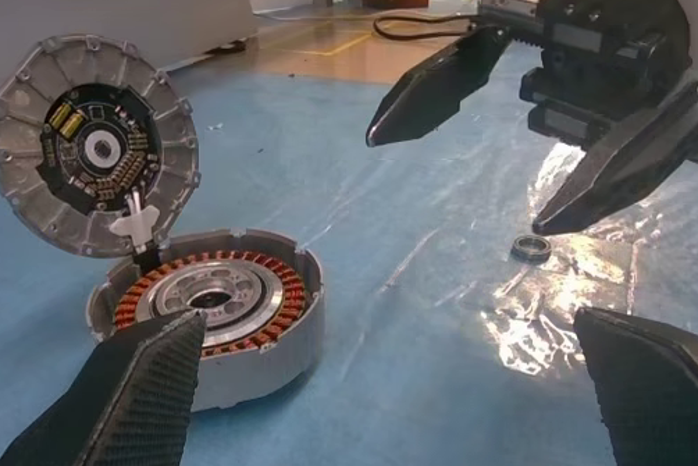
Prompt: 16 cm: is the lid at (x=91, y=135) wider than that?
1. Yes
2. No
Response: 2

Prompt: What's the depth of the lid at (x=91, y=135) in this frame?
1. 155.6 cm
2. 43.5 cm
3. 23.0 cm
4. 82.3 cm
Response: 3

